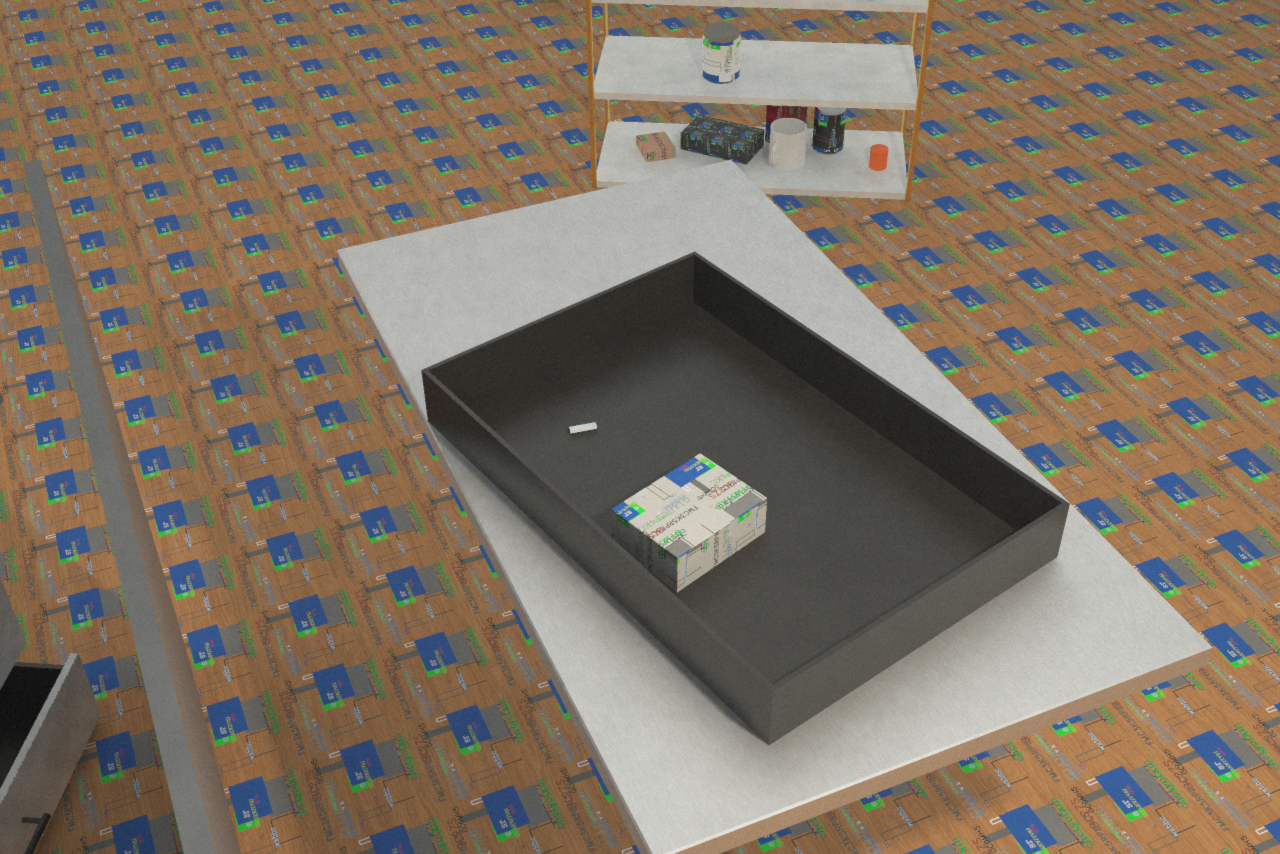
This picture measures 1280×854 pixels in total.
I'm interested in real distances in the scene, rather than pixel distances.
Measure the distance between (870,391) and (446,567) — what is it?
1041 millimetres

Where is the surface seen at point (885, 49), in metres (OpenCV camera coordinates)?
(0.573, -0.881, 3.469)

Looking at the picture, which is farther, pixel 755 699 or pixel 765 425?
pixel 765 425

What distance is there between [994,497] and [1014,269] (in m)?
1.706

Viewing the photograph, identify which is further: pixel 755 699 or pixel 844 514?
pixel 844 514

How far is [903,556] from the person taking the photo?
60.92 inches

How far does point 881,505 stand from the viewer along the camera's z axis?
1609 millimetres

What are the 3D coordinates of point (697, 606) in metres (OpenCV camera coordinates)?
(0.058, 0.181, 1.495)

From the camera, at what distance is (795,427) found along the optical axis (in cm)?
171.3

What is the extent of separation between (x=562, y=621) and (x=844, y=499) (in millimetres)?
347

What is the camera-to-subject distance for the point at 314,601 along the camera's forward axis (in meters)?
2.440

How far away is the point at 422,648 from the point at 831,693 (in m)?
1.109

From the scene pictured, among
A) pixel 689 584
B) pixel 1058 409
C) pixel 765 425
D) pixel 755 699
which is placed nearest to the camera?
pixel 755 699

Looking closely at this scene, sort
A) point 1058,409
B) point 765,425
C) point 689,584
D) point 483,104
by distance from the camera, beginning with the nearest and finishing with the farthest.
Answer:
1. point 689,584
2. point 765,425
3. point 1058,409
4. point 483,104

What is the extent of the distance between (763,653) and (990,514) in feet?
1.060

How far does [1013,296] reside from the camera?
10.186ft

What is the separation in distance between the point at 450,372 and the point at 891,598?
1.859ft

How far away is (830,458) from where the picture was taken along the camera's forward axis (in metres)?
1.670

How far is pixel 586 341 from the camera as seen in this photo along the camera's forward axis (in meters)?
1.824

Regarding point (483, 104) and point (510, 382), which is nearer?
point (510, 382)

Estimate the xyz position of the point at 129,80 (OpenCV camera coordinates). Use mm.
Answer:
(-1346, -914, 3918)

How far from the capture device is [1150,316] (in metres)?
3.045

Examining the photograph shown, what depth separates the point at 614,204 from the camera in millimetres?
2106
